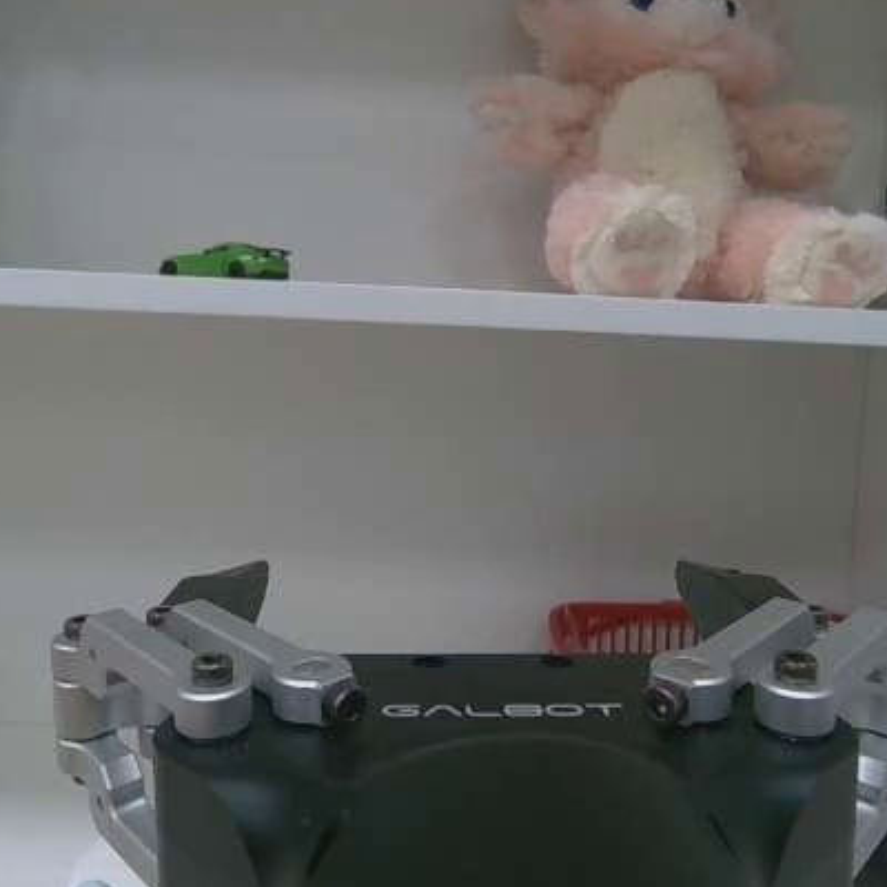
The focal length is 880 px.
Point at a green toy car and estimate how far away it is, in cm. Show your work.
Position in the image: (225, 260)
Endpoints: (167, 257), (289, 263)
Span in pixels = √((289 - 167)² + (263 - 257)²) = 122 px
Physical span ≈ 7.5 cm
Depth = focal length · physical span / span in pixels = 880 · 7.5 / 122 = 54.1 cm
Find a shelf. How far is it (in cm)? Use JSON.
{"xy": [380, 304], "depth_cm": 43.1}
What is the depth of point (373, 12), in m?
0.653
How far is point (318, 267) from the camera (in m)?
0.666
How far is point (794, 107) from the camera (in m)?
0.576
